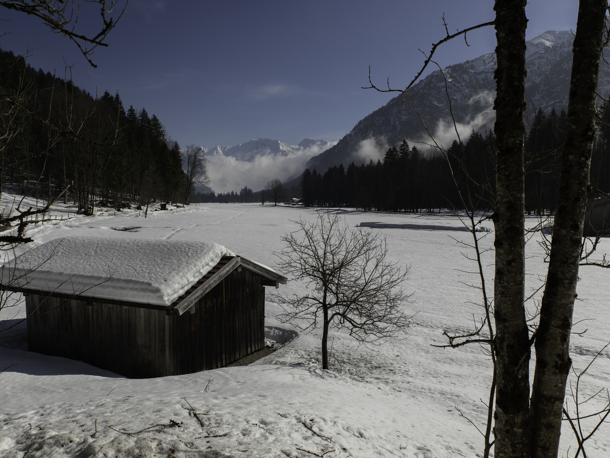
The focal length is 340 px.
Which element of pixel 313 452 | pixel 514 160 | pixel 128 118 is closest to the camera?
pixel 514 160

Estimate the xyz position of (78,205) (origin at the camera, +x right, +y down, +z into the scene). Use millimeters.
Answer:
(-25944, -2683, 39361)

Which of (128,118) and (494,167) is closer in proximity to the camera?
(494,167)

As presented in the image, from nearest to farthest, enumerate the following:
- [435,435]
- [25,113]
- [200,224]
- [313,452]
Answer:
[25,113], [313,452], [435,435], [200,224]

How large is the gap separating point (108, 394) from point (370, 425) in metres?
4.35

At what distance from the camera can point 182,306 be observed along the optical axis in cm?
713

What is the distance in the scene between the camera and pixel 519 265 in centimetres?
224

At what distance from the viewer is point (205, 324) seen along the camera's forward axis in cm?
874

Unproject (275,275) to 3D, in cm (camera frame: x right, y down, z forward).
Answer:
(-91, 145, 1062)

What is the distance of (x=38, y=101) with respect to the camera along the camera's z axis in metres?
23.2

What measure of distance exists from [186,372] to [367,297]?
4.78 meters

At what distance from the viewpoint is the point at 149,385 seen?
6.43 meters

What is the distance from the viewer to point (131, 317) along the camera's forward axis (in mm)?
8002

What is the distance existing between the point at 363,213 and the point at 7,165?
6250 centimetres

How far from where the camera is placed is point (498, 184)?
87.8 inches

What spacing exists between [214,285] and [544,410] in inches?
295

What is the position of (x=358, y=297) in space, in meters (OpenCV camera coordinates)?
(1.35, 1.72, 8.49)

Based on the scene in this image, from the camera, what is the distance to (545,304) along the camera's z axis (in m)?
2.25

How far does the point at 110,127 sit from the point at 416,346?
37762 millimetres

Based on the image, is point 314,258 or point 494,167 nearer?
point 494,167

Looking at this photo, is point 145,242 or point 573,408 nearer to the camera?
point 573,408

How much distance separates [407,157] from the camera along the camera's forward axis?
6780 cm

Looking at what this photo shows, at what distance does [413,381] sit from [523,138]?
7397 millimetres
